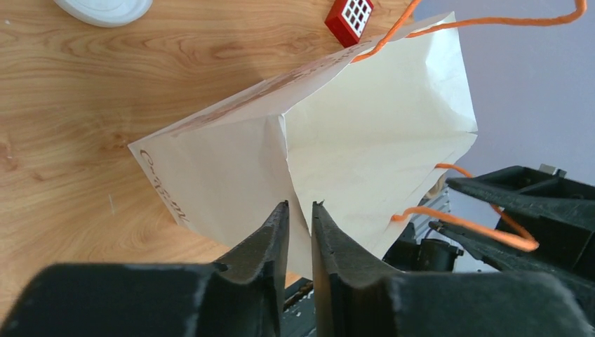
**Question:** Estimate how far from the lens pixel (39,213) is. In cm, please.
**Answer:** 28.3 cm

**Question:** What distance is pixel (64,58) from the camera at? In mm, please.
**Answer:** 293 mm

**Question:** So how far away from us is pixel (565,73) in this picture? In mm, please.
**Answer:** 605 mm

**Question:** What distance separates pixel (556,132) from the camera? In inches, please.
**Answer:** 25.3 in

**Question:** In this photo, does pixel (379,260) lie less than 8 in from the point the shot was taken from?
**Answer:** yes

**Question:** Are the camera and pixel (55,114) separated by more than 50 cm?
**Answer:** no

